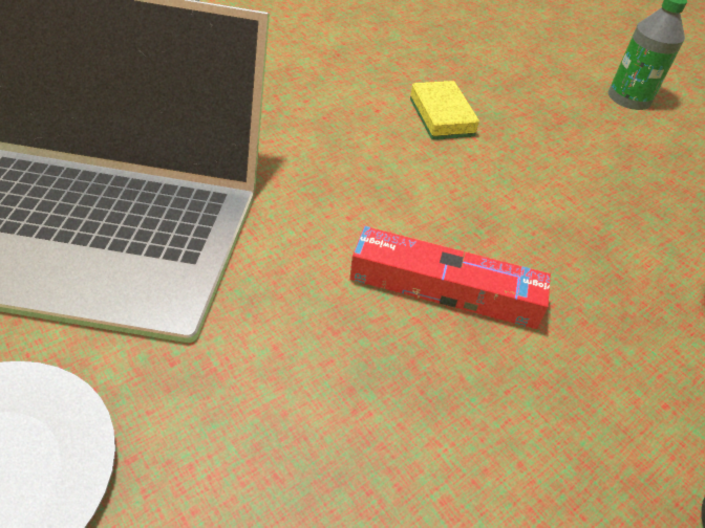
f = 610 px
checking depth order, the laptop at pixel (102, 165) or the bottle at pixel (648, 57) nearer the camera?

The laptop.

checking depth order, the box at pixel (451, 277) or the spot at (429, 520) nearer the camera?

The spot at (429, 520).

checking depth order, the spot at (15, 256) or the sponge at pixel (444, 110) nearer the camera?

The spot at (15, 256).

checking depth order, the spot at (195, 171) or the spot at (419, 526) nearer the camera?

The spot at (419, 526).

